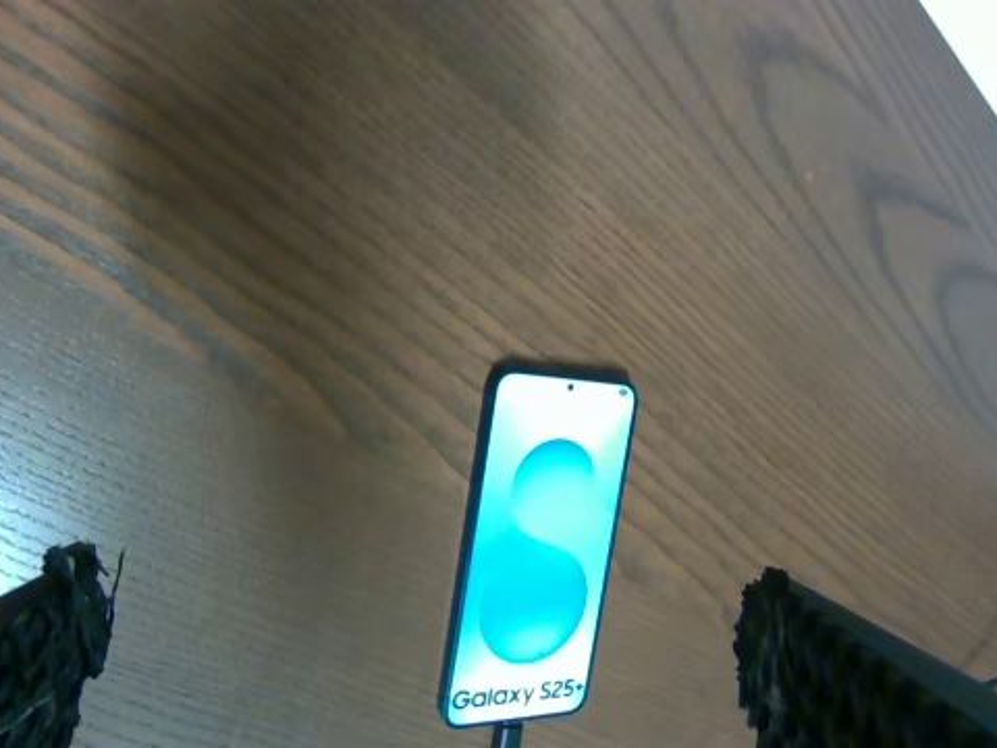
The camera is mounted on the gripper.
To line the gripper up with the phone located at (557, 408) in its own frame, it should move 0.058 m to the right and 0.068 m down.
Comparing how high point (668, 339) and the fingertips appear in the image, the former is higher.
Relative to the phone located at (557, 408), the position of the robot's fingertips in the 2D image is lower.
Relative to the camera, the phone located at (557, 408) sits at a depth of 0.289 m.
